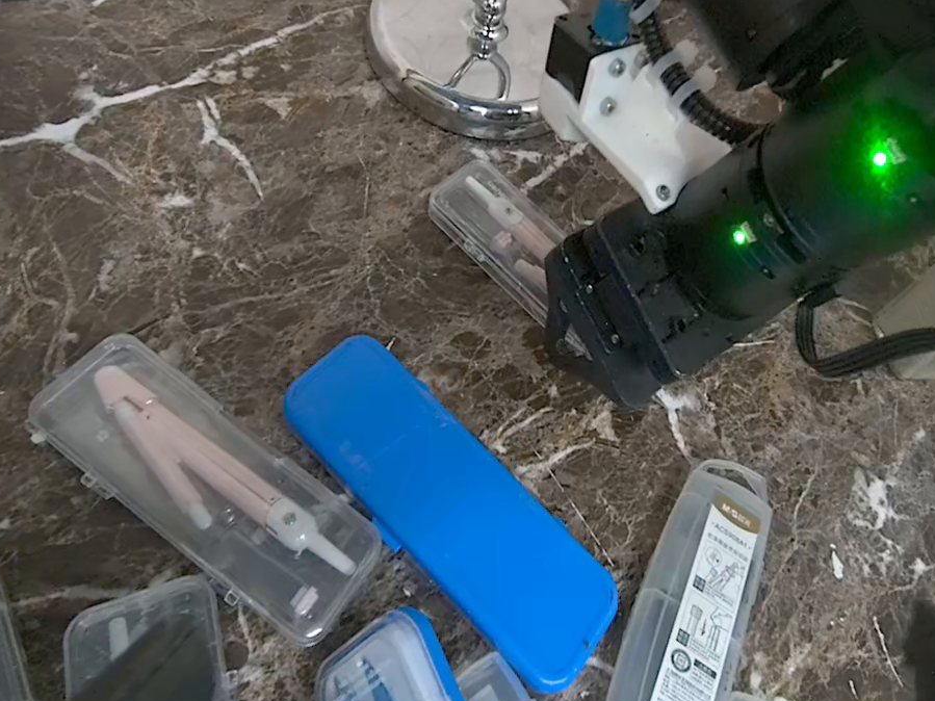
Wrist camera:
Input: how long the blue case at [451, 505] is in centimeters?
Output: 15.7 cm
